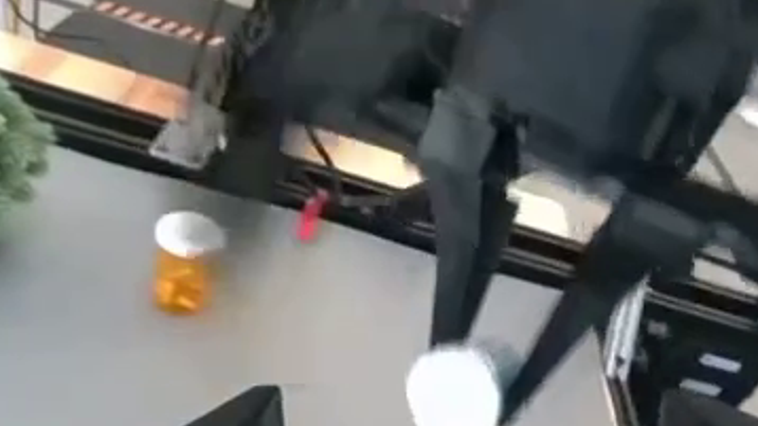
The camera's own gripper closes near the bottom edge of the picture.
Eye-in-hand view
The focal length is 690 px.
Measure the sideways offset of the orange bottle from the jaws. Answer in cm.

left: 17.0

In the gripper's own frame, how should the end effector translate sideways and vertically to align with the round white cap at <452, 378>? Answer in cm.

right: 0.1; down: 3.2

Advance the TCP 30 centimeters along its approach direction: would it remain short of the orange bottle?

Yes.

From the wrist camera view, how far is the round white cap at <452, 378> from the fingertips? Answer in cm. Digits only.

8.3

